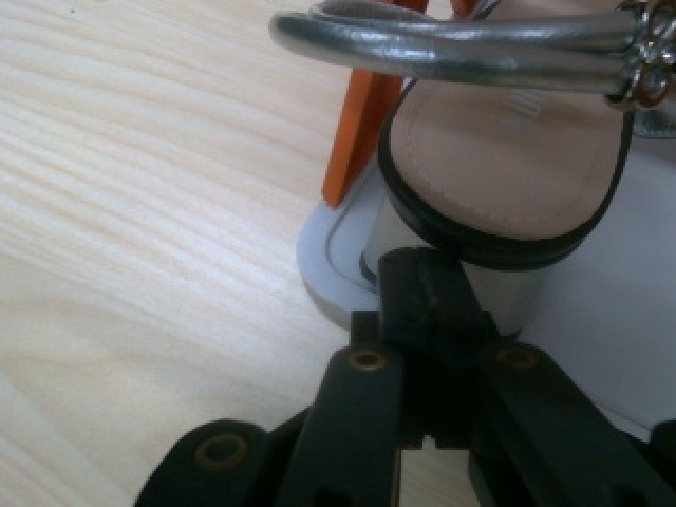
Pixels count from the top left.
Question: How far back from the lens is the silver-strapped sandal located at <505, 148> in inches? Return JSON.
Answer: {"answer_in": 4.1}

Question: Judge whether the orange latch located at <360, 127> lies more than 9 inches away from the camera. Return JSON.
Answer: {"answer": false}

Question: For this image, is pixel <429, 423> less than 7 inches away from the camera? Return JSON.
Answer: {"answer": true}

Question: What's the depth of pixel <546, 290> in this frame in inches? Return JSON.
Answer: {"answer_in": 5.5}

Question: What distance is pixel <586, 258> from the camera at in inches? Return JSON.
Answer: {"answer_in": 5.6}

Question: what depth is pixel <216, 252> at
Use inches. Return JSON.
Answer: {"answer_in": 6.5}

